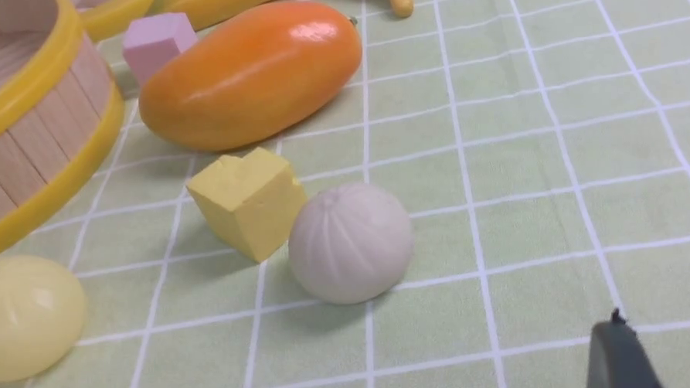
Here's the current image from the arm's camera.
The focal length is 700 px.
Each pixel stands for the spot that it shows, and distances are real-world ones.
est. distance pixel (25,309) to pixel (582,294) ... 22.0 centimeters.
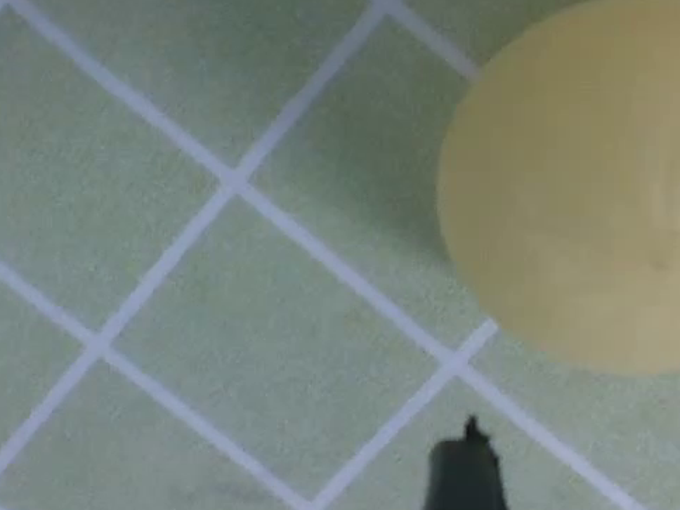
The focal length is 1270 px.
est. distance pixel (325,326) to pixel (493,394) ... 3.2 centimeters.
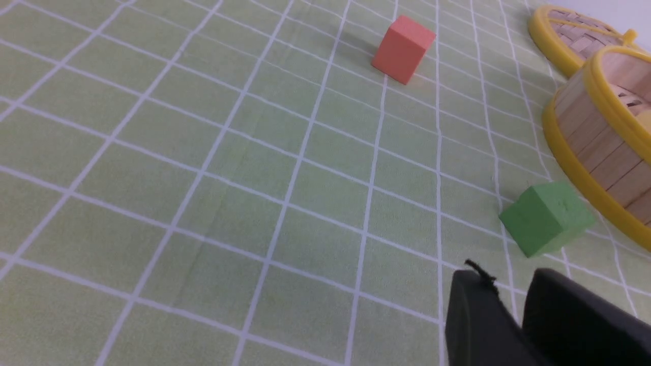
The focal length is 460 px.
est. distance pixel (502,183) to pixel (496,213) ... 3.8 centimeters.
